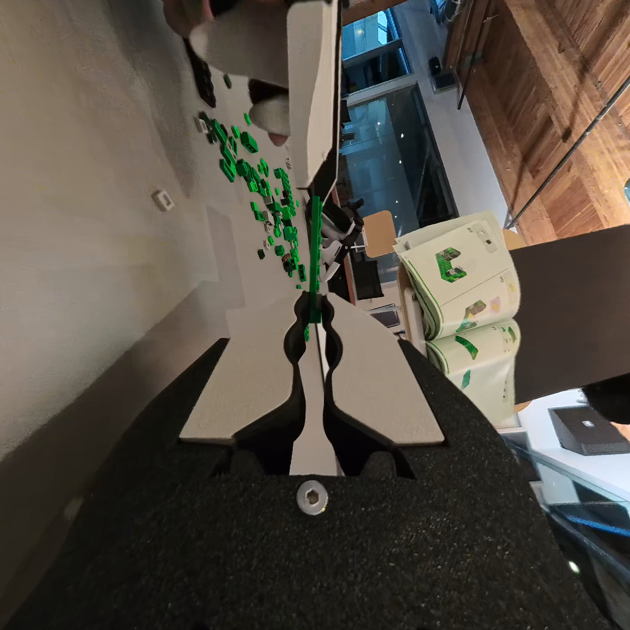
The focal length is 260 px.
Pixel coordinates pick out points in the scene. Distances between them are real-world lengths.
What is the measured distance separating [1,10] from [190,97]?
11.1cm

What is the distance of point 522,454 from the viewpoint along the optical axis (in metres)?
3.34

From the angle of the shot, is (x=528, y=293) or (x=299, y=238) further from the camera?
(x=528, y=293)

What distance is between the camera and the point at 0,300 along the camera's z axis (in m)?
0.07

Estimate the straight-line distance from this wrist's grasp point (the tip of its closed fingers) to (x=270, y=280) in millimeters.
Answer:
131

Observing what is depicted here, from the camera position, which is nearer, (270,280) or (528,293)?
(270,280)

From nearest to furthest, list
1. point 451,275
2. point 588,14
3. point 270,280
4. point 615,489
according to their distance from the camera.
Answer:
point 270,280
point 451,275
point 615,489
point 588,14

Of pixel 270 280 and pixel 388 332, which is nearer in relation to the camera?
pixel 388 332

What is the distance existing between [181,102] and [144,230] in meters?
0.11

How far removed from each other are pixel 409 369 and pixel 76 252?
113mm

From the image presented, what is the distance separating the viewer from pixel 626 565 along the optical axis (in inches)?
102.55

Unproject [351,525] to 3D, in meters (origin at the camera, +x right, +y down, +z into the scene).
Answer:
(0.006, 0.036, 0.046)

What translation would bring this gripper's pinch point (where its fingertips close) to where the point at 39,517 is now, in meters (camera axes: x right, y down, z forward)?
(-0.068, 0.060, -0.078)

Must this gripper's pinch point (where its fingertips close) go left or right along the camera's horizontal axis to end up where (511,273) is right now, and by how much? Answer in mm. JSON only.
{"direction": "right", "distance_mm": 322}

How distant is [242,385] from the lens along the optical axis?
0.252ft

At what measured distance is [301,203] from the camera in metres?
0.51

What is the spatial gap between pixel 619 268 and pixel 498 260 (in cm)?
26.8

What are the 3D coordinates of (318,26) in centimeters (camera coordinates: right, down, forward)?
(0.1, -9.8, 9.0)

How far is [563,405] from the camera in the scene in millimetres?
3199

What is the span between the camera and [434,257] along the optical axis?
405 mm

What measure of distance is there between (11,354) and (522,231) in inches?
191.35

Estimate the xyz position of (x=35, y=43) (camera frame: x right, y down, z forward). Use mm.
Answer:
(-90, -87, 85)

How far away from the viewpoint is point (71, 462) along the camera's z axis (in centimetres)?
7.4

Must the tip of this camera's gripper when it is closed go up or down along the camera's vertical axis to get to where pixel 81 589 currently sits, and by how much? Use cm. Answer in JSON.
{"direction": "down", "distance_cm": 5.0}

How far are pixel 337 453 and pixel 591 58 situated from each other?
469.2 cm

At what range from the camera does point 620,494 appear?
1995 mm

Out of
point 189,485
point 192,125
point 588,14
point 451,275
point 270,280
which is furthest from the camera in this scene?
point 588,14
